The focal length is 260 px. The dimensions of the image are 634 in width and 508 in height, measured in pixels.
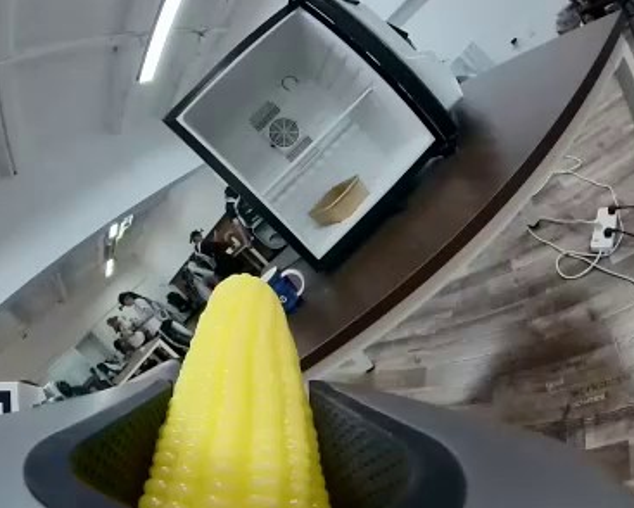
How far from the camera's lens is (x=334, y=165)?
30.10 inches

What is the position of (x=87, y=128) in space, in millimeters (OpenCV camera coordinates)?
(-2928, -1711, 2352)

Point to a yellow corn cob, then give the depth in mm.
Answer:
(230, 486), 61 mm

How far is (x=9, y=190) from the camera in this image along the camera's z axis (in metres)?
1.587

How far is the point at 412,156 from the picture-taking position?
59.4 cm

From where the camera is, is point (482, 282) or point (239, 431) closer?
point (239, 431)

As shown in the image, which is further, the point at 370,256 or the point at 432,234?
the point at 370,256

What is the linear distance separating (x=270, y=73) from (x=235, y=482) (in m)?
0.828

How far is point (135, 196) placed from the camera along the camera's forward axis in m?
2.760

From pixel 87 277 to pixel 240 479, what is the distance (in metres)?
5.082

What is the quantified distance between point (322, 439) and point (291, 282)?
0.485 m

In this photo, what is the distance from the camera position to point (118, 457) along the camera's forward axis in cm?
5.4

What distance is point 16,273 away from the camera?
5.023 ft

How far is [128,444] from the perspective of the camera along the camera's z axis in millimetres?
60

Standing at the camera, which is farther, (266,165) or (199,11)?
(199,11)

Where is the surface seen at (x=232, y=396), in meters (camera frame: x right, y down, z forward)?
(-0.030, 0.056, 0.090)

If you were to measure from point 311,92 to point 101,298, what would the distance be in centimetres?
472.8

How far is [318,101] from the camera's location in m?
0.721

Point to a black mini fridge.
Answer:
[320, 130]
